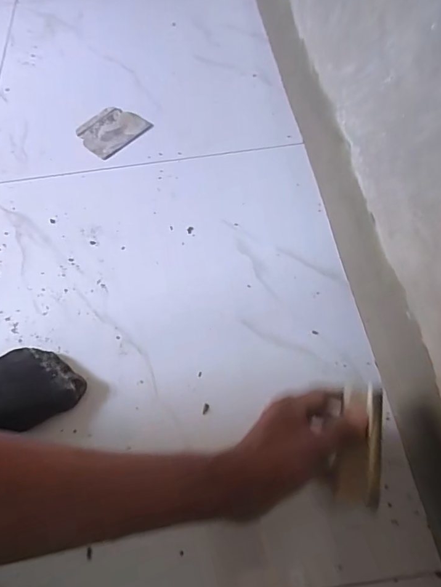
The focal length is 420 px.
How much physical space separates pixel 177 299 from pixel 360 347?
24.6 cm

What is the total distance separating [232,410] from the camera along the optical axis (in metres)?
0.493

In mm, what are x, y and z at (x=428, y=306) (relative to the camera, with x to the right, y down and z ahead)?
(190, 12, 382)

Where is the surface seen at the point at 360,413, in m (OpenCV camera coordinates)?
(0.127, 0.109, 0.383)

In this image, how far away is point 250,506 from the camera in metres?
0.347

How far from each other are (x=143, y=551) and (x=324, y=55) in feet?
2.090

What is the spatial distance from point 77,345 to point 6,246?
0.705ft

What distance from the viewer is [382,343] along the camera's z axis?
1.669 ft

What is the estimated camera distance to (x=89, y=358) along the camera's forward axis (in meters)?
0.531

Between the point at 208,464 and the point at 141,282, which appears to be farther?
the point at 141,282

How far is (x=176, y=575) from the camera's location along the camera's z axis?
0.415m

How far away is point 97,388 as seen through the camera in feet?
1.689

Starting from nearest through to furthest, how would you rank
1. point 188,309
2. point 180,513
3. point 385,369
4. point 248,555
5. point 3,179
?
1. point 180,513
2. point 248,555
3. point 385,369
4. point 188,309
5. point 3,179

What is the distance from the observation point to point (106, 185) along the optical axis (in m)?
0.679

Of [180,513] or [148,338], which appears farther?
[148,338]

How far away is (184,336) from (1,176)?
0.436m

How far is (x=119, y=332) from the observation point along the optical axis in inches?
21.60

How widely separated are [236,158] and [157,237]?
20.4cm

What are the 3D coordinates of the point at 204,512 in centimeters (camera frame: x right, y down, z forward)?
(-1.3, 17.4, 33.6)

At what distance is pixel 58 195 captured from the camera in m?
0.676

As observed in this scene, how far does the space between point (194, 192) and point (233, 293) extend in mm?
196

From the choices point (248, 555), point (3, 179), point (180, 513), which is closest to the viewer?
point (180, 513)

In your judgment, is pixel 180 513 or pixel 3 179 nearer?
pixel 180 513
